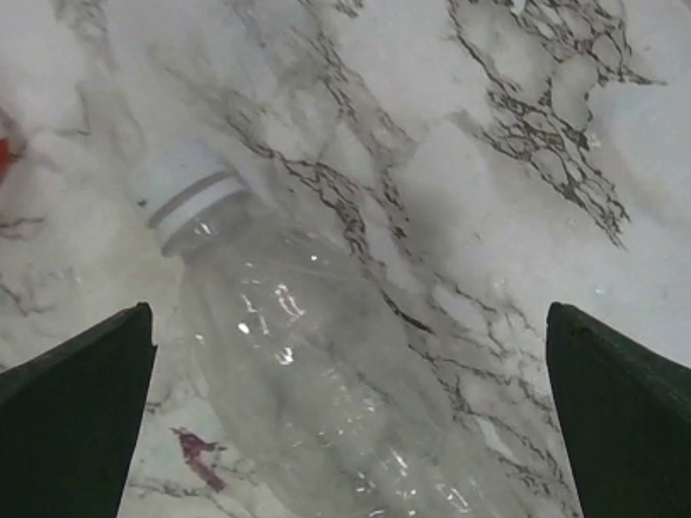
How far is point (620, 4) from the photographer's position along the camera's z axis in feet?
0.73

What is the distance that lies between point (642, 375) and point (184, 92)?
187mm

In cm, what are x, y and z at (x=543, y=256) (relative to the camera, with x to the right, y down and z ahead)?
(7.0, -0.1, 23.4)

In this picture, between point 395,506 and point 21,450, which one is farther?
point 395,506

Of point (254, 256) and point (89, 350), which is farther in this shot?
point (254, 256)

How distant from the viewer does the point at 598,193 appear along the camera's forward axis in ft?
0.76

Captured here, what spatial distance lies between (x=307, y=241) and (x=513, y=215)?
0.241 ft

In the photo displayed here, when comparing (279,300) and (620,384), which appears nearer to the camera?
(620,384)

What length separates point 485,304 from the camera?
0.24 metres

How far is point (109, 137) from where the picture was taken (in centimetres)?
23.9

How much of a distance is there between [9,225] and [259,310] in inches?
3.77

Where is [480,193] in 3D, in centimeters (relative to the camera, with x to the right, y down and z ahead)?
(4.8, -2.3, 23.3)

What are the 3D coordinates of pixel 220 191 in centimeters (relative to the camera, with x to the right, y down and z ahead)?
(-3.8, -2.1, 20.6)

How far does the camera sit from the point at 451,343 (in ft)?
0.79

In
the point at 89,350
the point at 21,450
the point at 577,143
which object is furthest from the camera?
the point at 577,143

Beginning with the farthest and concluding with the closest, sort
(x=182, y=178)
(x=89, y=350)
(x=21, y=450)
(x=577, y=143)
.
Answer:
1. (x=577, y=143)
2. (x=182, y=178)
3. (x=89, y=350)
4. (x=21, y=450)

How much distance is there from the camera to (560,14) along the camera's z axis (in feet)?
0.74

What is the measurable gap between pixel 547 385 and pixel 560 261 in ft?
0.15

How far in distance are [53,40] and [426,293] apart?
0.525 ft

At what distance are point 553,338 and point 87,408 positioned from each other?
3.58 inches

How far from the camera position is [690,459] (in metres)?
0.08

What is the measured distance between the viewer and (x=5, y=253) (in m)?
0.24

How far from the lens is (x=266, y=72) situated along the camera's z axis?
233 millimetres
